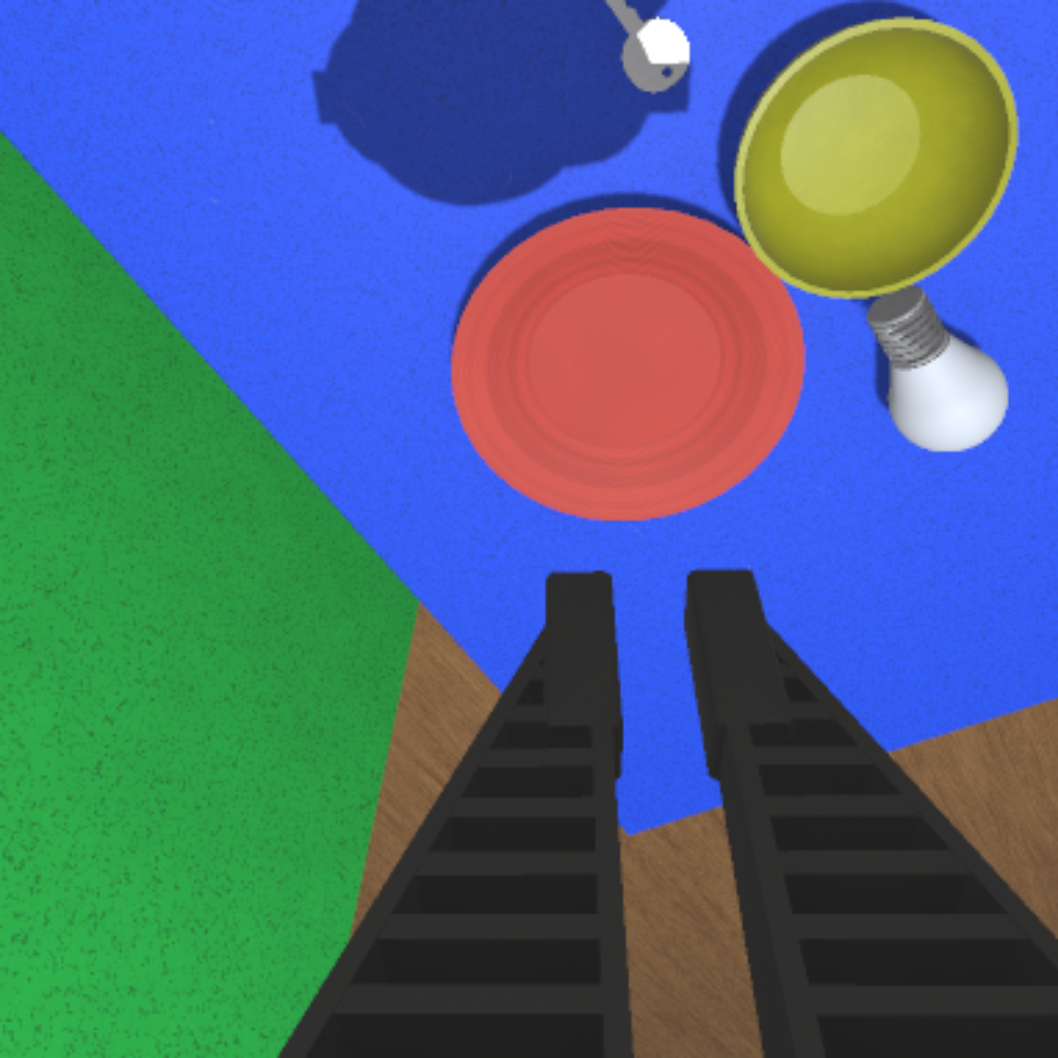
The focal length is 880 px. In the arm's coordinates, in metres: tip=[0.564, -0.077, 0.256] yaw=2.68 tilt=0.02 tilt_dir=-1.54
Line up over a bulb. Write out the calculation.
Bulb: pixel (934, 375)
Spot straight below the gripper: (595, 113)
Error right in the picture ≈ 0.144 m
Error up in the picture ≈ -0.103 m
Picture right, in the arm's axes = (cos(yaw), sin(yaw)) = (cos(2.68), sin(2.68)) = (-0.895, 0.445)
Picture up, in the arm's axes = (-sin(yaw), cos(yaw)) = (-0.445, -0.895)
Move = error right × picture right + error up × picture up = 0.144 × (-0.895, 0.445) + (-0.103) × (-0.445, -0.895) = (-0.083, 0.156) m
Target = tip + move = (0.564, -0.077) + (-0.083, 0.156) = (0.481, 0.079) m
Distance to move = √((-0.083)² + 0.156²) = 0.177 m
Lined up before moving (within 0.02 m)? 0.177 ≥ 0.02, so no
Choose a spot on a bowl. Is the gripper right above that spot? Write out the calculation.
Bowl: pixel (876, 156)
Spot straight below the gripper: (595, 113)
Error right in the picture ≈ 0.115 m
Error up in the picture ≈ -0.020 m
Picture right, in the arm's axes = (cos(yaw), sin(yaw)) = (cos(2.68), sin(2.68)) = (-0.895, 0.445)
Picture up, in the arm's axes = (-sin(yaw), cos(yaw)) = (-0.445, -0.895)
Move = error right × picture right + error up × picture up = 0.115 × (-0.895, 0.445) + (-0.020) × (-0.445, -0.895) = (-0.094, 0.069) m
Target = tip + move = (0.564, -0.077) + (-0.094, 0.069) = (0.470, -0.008) m
Distance to move = √((-0.094)² + 0.069²) = 0.117 m
Lined up (within 0.02 m)? 0.117 ≥ 0.02, so no
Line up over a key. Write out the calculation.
Key: pixel (643, 40)
Spot straight below the gripper: (595, 113)
Error right in the picture ≈ 0.018 m
Error up in the picture ≈ 0.027 m
Picture right, in the arm's axes = (cos(yaw), sin(yaw)) = (cos(2.68), sin(2.68)) = (-0.895, 0.445)
Picture up, in the arm's axes = (-sin(yaw), cos(yaw)) = (-0.445, -0.895)
Move = error right × picture right + error up × picture up = 0.018 × (-0.895, 0.445) + 0.027 × (-0.445, -0.895) = (-0.028, -0.016) m
Target = tip + move = (0.564, -0.077) + (-0.028, -0.016) = (0.536, -0.093) m
Distance to move = √((-0.028)² + (-0.016)²) = 0.032 m
Lined up before moving (within 0.02 m)? 0.032 ≥ 0.02, so no
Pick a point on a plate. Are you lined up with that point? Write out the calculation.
Plate: pixel (627, 364)
Spot straight below the gripper: (595, 113)
Error right in the picture ≈ 0.015 m
Error up in the picture ≈ -0.112 m
Picture right, in the arm's axes = (cos(yaw), sin(yaw)) = (cos(2.68), sin(2.68)) = (-0.895, 0.445)
Picture up, in the arm's axes = (-sin(yaw), cos(yaw)) = (-0.445, -0.895)
Move = error right × picture right + error up × picture up = 0.015 × (-0.895, 0.445) + (-0.112) × (-0.445, -0.895) = (0.036, 0.107) m
Target = tip + move = (0.564, -0.077) + (0.036, 0.107) = (0.600, 0.030) m
Distance to move = √(0.036² + 0.107²) = 0.113 m
Lined up (within 0.02 m)? 0.113 ≥ 0.02, so no
